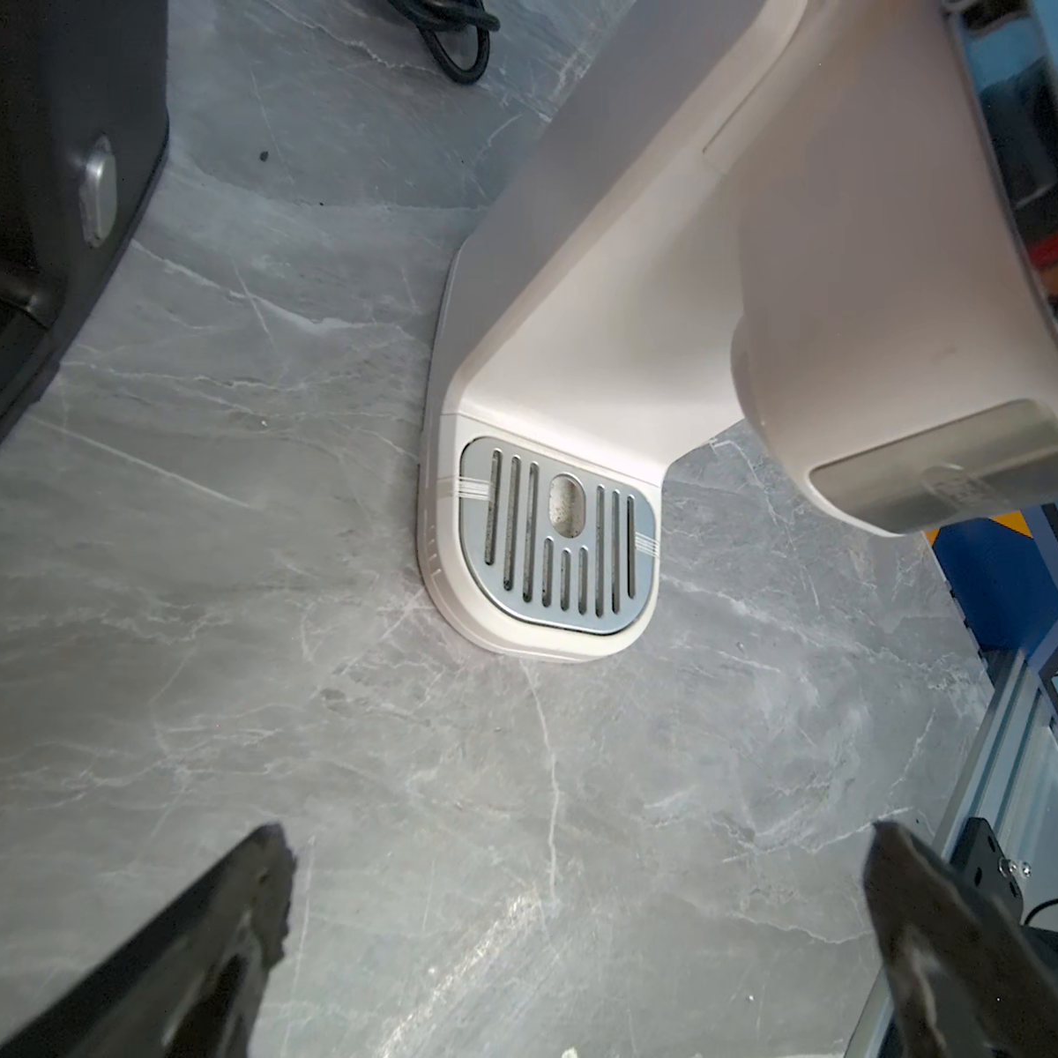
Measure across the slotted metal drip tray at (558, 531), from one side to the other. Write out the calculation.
Physical size: about 7.3 cm
Opposite edges: (523, 619), (575, 467)
Size in pixels = sqrt((575 - 523)^2 + (619 - 467)^2) = 161 px
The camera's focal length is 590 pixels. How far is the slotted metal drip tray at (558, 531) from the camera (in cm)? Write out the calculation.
Depth = focal length * physical size / size in pixels = 590 * 7.3 / 161 = 26.8 cm
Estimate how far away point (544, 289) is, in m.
0.20
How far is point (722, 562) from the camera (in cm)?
35.3
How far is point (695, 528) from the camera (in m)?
0.35
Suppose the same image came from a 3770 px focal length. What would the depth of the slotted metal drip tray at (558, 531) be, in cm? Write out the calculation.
Depth = focal length * physical size / size in pixels = 3770 * 7.3 / 161 = 170.9 cm
